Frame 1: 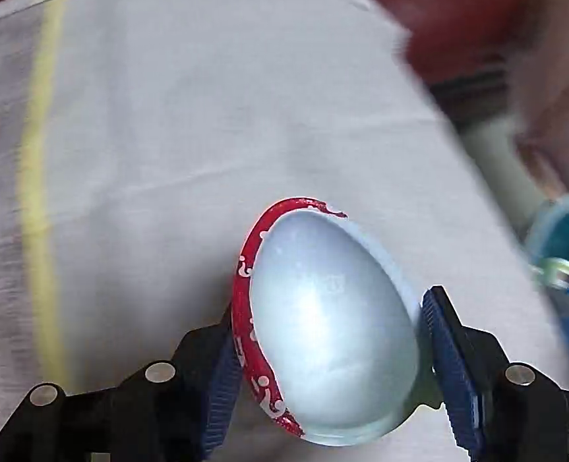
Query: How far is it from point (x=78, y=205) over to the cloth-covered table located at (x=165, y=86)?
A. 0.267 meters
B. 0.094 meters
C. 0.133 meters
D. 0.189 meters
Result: B
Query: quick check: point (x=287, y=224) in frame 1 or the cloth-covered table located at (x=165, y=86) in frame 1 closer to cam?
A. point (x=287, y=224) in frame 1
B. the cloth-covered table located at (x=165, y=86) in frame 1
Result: A
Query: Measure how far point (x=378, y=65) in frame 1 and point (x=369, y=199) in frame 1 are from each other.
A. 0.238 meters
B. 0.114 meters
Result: B
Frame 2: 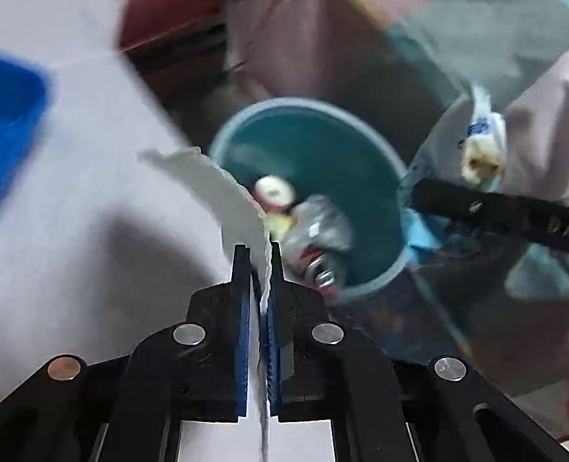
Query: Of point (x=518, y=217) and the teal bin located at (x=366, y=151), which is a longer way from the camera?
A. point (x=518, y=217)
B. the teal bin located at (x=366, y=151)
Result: B
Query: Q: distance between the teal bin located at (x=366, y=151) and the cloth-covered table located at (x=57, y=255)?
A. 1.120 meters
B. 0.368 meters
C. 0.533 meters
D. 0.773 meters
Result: B
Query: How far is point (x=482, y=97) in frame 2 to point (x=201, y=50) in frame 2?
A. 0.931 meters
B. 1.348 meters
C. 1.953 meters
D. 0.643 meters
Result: D
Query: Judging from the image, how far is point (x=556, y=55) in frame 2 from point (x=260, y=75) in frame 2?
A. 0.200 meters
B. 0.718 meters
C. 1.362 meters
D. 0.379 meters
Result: D
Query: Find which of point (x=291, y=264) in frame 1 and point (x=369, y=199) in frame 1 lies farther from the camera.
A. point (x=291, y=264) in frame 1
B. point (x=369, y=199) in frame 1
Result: B
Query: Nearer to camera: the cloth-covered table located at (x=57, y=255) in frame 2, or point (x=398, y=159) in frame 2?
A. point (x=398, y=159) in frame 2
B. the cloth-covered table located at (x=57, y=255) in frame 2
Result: B
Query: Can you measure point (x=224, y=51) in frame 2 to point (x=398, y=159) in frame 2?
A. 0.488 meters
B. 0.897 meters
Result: A
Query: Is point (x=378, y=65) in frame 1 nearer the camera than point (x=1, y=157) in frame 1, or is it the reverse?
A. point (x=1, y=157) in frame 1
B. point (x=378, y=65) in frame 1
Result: A
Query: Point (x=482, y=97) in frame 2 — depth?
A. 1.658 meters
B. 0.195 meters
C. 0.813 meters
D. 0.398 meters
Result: B
